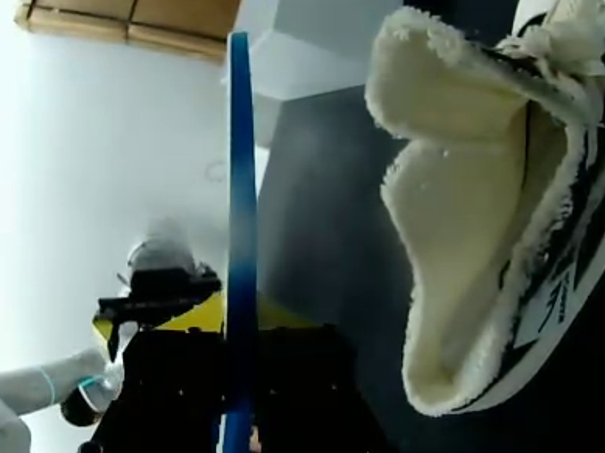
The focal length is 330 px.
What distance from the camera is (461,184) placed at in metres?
0.152

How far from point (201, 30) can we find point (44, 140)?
901mm

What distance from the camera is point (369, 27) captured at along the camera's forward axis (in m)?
0.293

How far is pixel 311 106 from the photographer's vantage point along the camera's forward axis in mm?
508

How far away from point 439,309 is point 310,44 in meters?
0.251

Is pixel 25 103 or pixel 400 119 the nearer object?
pixel 400 119

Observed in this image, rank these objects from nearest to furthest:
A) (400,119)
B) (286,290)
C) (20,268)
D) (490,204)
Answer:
(400,119)
(490,204)
(286,290)
(20,268)

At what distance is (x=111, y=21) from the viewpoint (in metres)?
0.992

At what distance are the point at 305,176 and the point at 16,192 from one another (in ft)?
4.957

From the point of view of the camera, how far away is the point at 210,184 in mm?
1474

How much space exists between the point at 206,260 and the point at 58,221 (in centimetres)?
77.4

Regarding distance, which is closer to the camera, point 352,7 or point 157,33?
point 352,7

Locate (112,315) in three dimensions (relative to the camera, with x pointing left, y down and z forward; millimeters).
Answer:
(171, 89, 262)

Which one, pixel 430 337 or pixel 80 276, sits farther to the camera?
pixel 80 276

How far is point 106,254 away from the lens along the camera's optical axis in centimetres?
139.3

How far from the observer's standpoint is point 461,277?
6.61 inches

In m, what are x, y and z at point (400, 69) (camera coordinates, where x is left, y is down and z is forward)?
(-0.041, -0.059, 0.114)

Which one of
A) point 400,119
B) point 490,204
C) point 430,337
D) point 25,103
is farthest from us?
point 25,103

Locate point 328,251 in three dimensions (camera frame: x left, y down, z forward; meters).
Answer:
(-0.032, 0.030, 0.396)

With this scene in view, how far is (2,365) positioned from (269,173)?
6.788 ft

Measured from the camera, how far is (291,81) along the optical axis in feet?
1.497

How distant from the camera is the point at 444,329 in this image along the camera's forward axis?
175 mm

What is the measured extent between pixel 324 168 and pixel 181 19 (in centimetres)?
112.0
